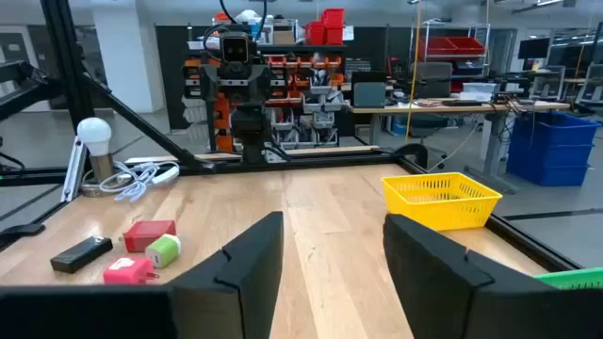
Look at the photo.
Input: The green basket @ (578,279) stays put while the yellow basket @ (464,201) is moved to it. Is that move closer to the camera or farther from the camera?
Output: closer
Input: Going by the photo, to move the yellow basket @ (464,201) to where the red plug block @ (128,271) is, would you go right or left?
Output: left
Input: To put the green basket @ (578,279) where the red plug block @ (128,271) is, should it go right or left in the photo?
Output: left
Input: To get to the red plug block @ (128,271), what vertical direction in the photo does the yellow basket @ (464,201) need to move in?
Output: down
